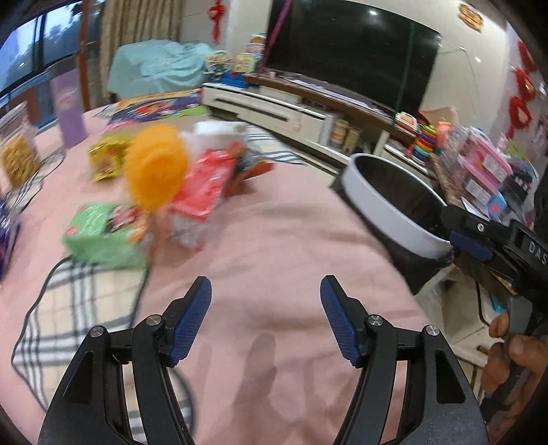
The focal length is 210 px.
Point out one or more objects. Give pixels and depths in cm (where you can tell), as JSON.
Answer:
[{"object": "bin", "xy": [387, 212], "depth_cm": 19.3}, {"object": "green packet", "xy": [99, 236], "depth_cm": 13.3}, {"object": "red carton", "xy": [202, 192], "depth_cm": 15.8}, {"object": "pink-clothed table", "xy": [274, 240], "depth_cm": 19.8}, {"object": "plaid cloth", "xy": [34, 308]}, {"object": "purple box", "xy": [70, 113]}]

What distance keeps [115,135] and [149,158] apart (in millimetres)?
171

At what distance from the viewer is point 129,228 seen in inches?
5.83

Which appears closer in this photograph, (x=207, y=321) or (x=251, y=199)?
(x=207, y=321)

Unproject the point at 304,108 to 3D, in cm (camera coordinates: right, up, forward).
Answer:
(26.8, 76.4, 121.7)

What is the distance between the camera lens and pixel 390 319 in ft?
0.490

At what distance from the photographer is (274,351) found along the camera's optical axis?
12.8 centimetres

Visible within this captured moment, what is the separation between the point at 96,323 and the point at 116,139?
22.8cm

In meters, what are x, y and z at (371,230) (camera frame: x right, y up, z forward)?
(0.120, -0.006, 0.213)

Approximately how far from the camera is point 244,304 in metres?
0.150

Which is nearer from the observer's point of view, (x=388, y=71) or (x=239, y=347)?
(x=239, y=347)

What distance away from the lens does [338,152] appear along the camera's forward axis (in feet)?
4.105

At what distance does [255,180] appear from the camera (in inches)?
10.20

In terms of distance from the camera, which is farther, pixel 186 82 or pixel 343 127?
pixel 186 82

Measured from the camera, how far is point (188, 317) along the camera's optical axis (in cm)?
8.1

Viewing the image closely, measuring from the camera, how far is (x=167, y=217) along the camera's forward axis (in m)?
0.151

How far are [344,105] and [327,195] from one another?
1156 millimetres

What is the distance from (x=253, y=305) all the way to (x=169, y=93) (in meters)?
0.458
